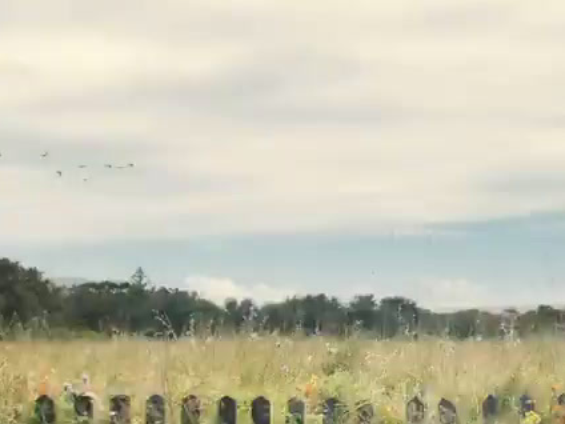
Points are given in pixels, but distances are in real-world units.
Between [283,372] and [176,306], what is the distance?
12.5ft

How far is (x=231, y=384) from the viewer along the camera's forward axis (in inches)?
380

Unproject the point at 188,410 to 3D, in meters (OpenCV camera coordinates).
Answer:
(-0.51, 1.09, 7.17)

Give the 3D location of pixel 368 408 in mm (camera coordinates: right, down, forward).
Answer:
(501, 1150, 7534)

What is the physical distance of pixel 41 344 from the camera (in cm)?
1159

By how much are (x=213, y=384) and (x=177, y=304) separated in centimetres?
446

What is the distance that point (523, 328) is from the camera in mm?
10935

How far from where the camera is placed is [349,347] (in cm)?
1081

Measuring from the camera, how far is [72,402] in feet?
25.0

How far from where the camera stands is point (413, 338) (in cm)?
1085

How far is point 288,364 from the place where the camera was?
10432 millimetres

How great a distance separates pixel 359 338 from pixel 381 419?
3689mm

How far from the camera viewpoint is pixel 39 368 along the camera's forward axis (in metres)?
9.61

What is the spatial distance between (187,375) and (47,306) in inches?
316

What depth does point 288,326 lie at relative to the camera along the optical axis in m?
12.5

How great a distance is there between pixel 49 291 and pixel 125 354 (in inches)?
307

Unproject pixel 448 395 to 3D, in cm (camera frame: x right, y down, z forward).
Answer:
(103, 114, 799)
